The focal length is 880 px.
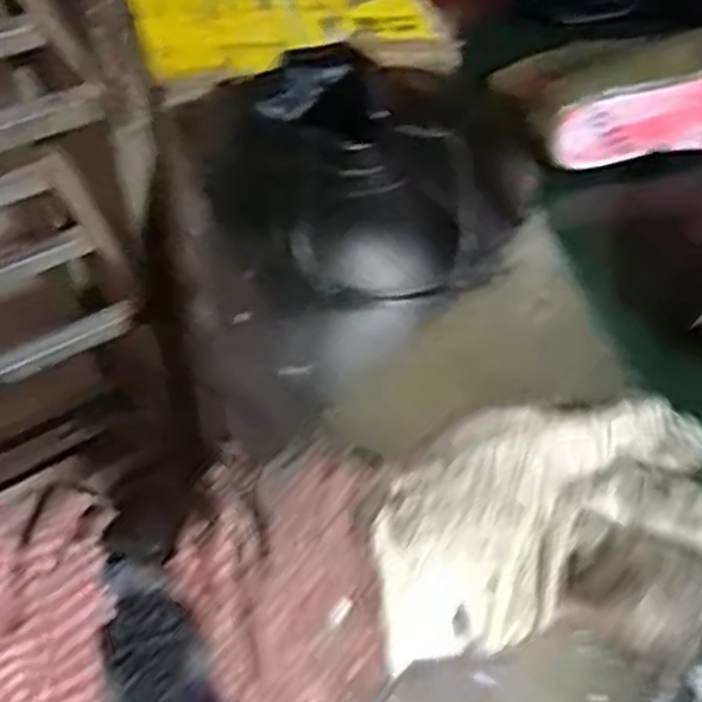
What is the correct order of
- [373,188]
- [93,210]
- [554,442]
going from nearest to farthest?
[554,442] < [373,188] < [93,210]

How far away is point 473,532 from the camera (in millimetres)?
309

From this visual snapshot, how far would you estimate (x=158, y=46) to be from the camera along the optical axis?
63.5 cm

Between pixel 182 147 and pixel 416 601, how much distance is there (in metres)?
0.399

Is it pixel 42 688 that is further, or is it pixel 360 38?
pixel 360 38

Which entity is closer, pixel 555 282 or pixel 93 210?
pixel 555 282

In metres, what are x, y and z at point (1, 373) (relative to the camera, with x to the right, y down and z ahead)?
(-0.276, 0.016, 0.729)

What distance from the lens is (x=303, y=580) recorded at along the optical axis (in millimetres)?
302

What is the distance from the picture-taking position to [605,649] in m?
0.395

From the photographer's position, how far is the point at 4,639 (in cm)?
27.9

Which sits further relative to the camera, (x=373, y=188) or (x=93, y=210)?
(x=93, y=210)

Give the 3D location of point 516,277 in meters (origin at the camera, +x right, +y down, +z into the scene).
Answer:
(0.102, -0.046, 0.538)

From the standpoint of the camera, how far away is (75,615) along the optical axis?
291mm

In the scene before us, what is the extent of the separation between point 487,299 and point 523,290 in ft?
0.075

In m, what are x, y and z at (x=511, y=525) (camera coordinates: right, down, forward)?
(0.056, 0.060, 0.309)

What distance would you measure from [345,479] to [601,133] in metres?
0.404

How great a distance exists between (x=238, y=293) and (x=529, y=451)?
0.252 metres

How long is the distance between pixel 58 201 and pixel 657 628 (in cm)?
73.7

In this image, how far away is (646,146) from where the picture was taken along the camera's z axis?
0.631m

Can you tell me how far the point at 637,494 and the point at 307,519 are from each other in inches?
5.41

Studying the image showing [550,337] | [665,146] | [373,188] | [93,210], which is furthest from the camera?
[93,210]

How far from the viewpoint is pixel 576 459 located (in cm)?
32.1

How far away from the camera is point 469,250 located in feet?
1.695
